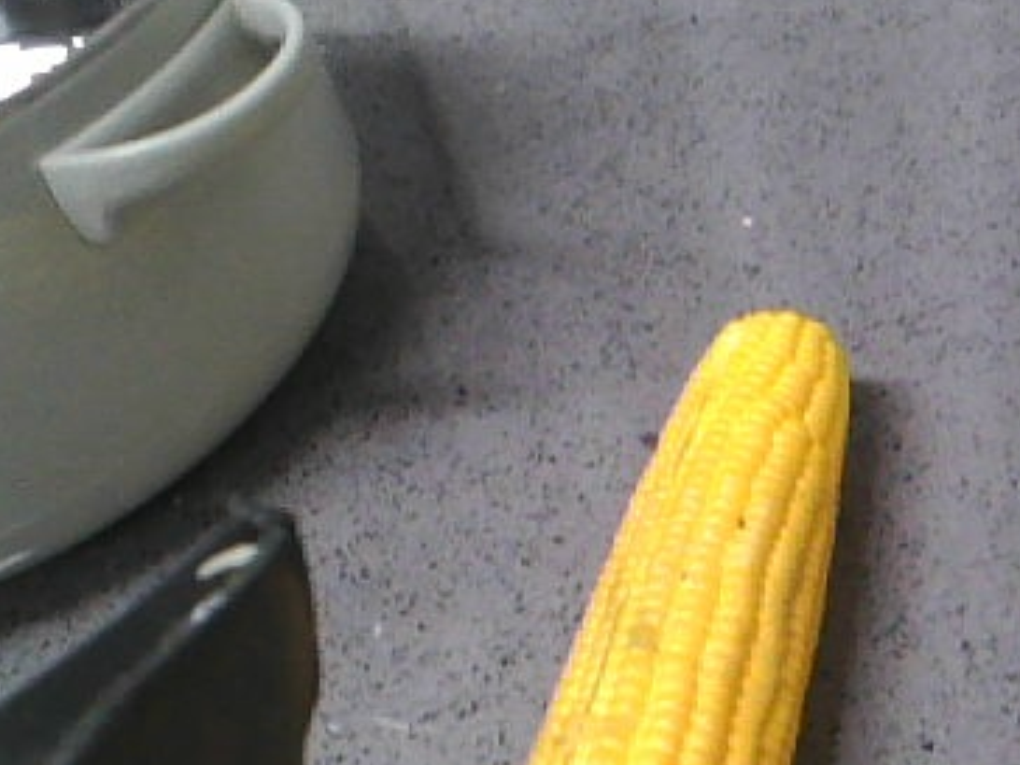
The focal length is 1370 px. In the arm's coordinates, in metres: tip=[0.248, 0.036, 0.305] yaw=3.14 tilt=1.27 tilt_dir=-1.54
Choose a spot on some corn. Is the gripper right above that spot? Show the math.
Corn: pixel (696, 631)
Spot straight below the gripper: below the image
Offset right in the image ≈ -0.020 m
Offset up in the image ≈ 0.094 m
Image right, in the arm's axes = (cos(yaw), sin(yaw)) = (cos(3.14), sin(3.14)) = (-1.000, 0.002)
Image up, in the arm's axes = (-sin(yaw), cos(yaw)) = (-0.002, -1.000)
Move = offset right × image right + offset up × image up = -0.020 × (-1.000, 0.002) + 0.094 × (-0.002, -1.000) = (0.020, -0.094) m
Goal = tip + move = (0.248, 0.036) + (0.020, -0.094) = (0.268, -0.058) m
Distance to move = √(0.020² + (-0.094)²) = 0.096 m
Lined up (within 0.02 m)? 0.096 ≥ 0.02, so no
